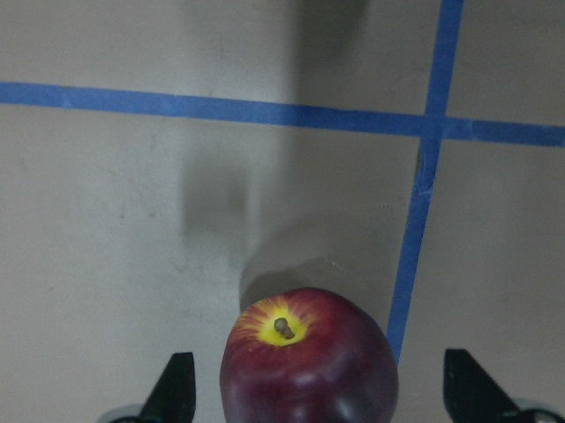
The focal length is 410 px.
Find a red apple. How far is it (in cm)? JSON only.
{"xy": [309, 359], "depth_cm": 16.6}
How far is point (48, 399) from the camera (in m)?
0.232
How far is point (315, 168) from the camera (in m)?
0.196
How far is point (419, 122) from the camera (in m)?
0.191
